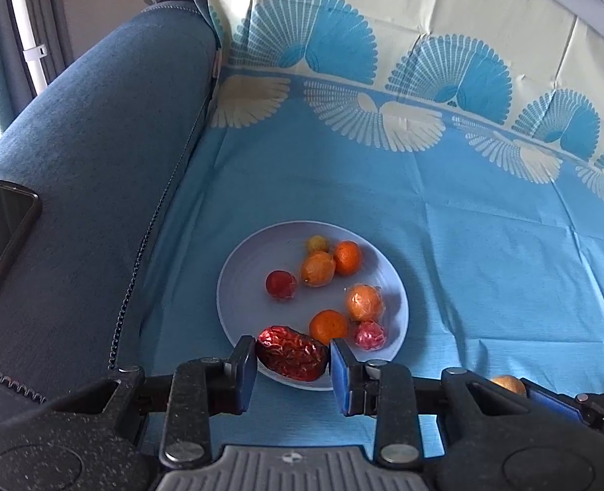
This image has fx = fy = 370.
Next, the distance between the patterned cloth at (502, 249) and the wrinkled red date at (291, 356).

0.447 m

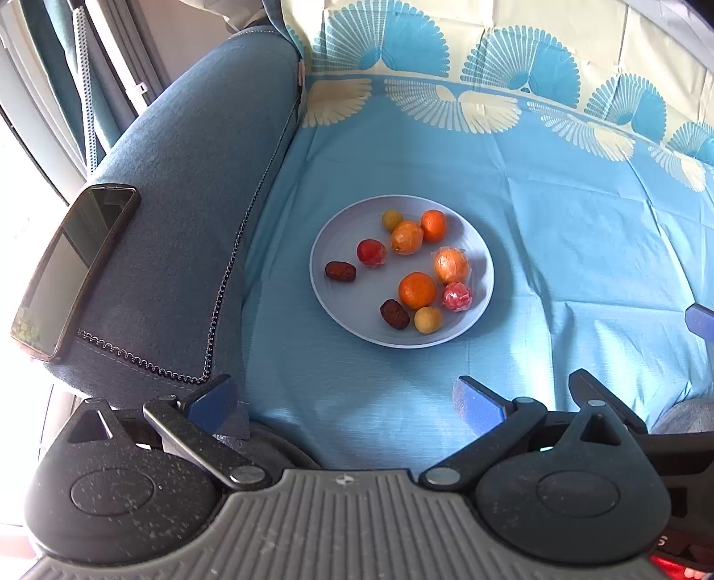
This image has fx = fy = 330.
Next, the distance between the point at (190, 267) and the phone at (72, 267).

0.108 m

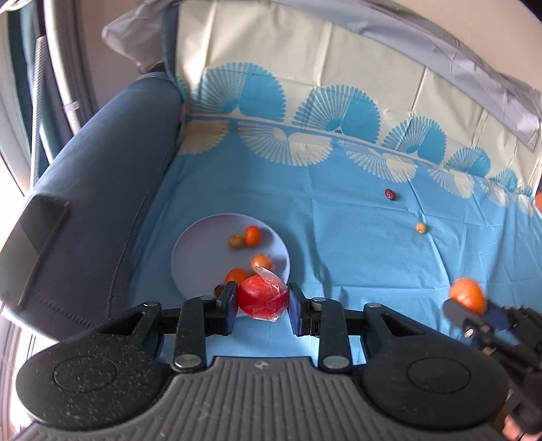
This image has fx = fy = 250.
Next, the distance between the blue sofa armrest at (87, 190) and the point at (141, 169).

0.141 m

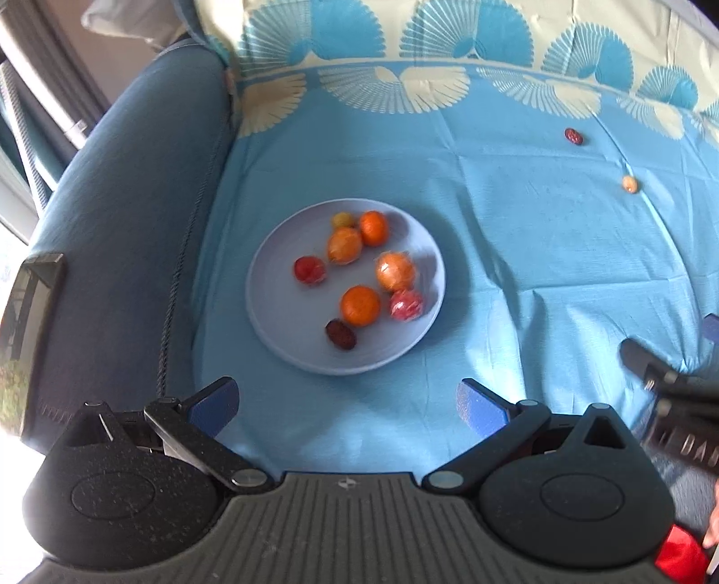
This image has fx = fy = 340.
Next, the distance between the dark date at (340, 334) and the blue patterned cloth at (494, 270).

0.172 m

